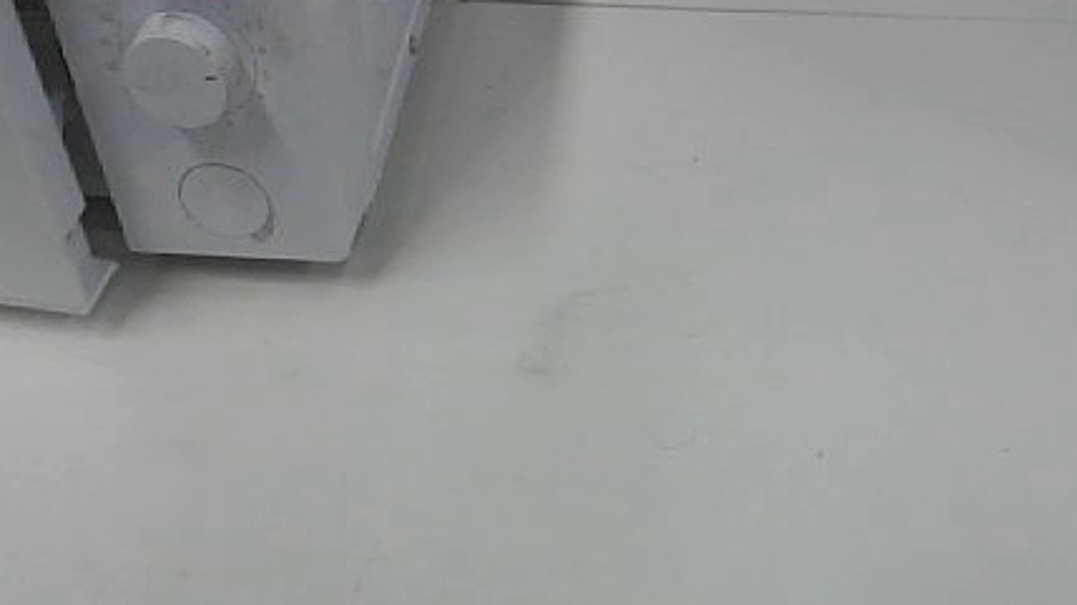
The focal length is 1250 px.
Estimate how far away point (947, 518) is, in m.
0.457
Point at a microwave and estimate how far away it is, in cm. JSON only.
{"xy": [21, 81], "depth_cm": 45.7}
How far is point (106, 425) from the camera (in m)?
0.483
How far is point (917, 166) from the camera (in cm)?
60.4
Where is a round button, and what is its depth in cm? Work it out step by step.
Position in the image: (227, 204)
Endpoints: (182, 200), (269, 200)
Size in the image = 269 − 182 = 87 px
True size ≈ 3.6 cm
Depth = focal length × true size ÷ size in the image = 1250 × 3.6 ÷ 87 = 51.7 cm
